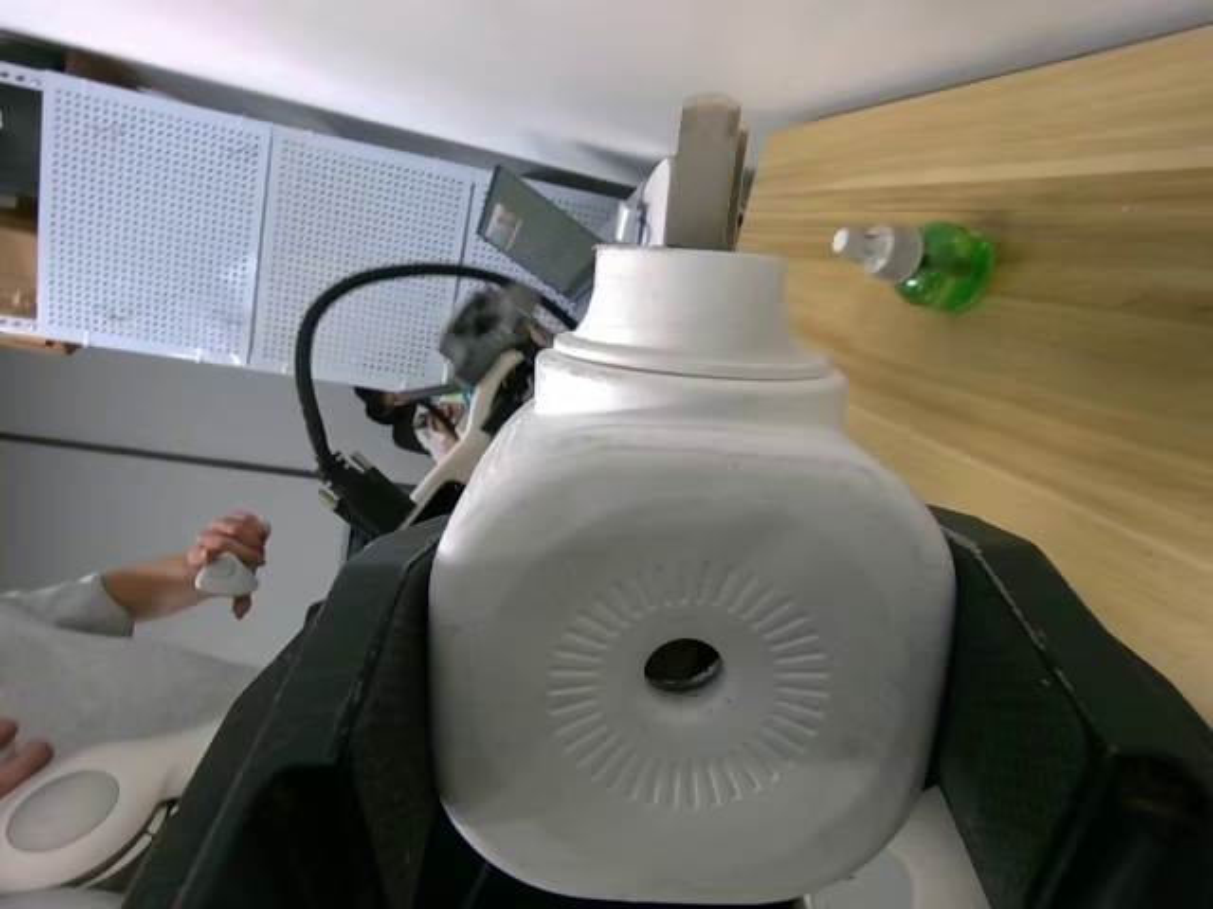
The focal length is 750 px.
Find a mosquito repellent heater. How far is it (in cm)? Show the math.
Pixel: (687, 656)
Endpoints: (433, 575), (952, 575)
Size in the image = 952 − 433 = 519 px
Physical size ≈ 5.3 cm
Distance = focal length × physical size ÷ size in the image = 750 × 5.3 ÷ 519 = 7.7 cm
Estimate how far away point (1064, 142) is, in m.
0.34
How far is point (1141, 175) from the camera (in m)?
0.30
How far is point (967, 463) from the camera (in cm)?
36.7
